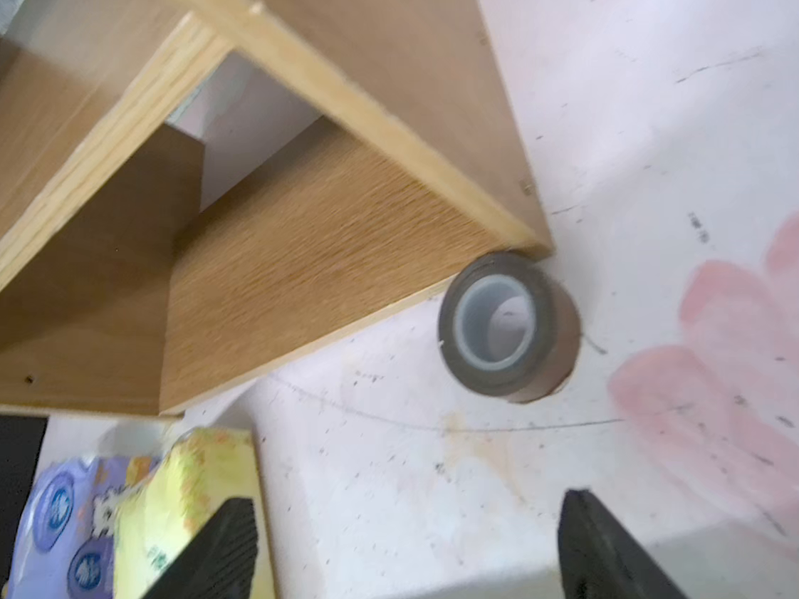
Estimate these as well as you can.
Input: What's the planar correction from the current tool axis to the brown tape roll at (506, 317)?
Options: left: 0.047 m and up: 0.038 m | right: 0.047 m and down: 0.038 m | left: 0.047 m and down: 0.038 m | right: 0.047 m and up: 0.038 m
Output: right: 0.047 m and down: 0.038 m
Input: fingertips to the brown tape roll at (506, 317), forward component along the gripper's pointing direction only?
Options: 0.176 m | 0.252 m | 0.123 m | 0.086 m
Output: 0.123 m
